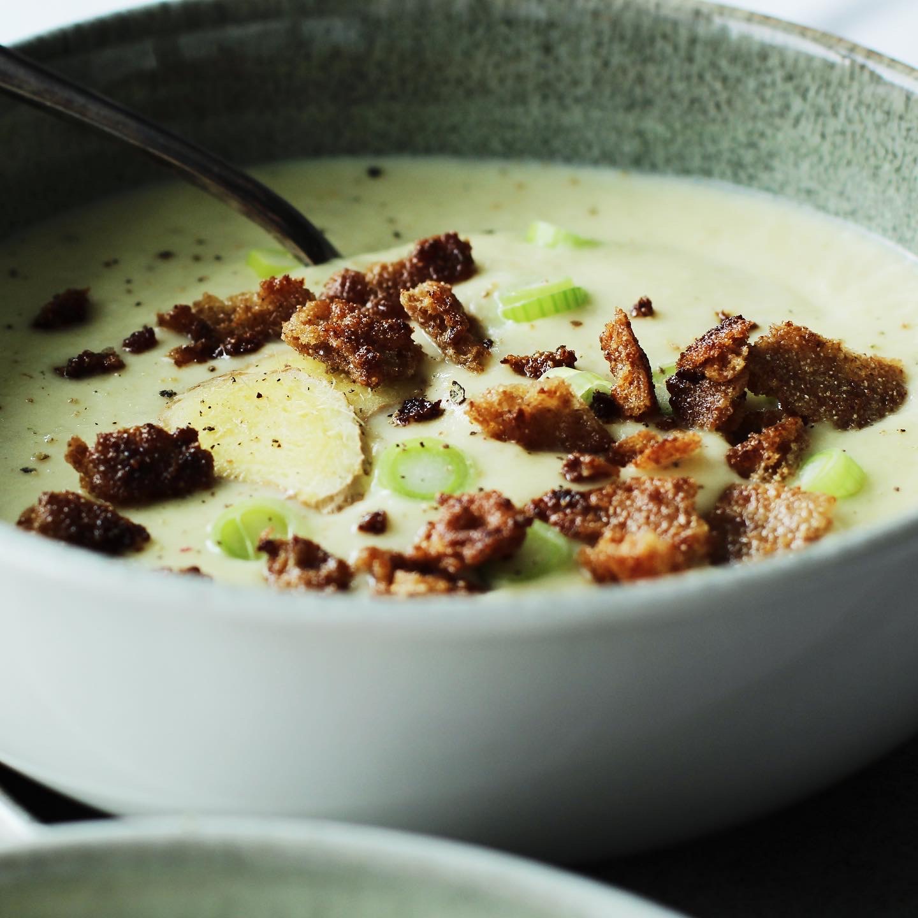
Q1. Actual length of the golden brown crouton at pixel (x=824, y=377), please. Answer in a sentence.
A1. A ruler laid along the golden brown crouton at pixel (x=824, y=377) would read about 2.4 centimetres.

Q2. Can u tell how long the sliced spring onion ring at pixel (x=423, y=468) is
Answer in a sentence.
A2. The actual length of the sliced spring onion ring at pixel (x=423, y=468) is close to 1.4 centimetres.

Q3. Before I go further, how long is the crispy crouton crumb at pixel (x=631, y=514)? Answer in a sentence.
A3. The span of the crispy crouton crumb at pixel (x=631, y=514) along its longest direction is 2.5 centimetres.

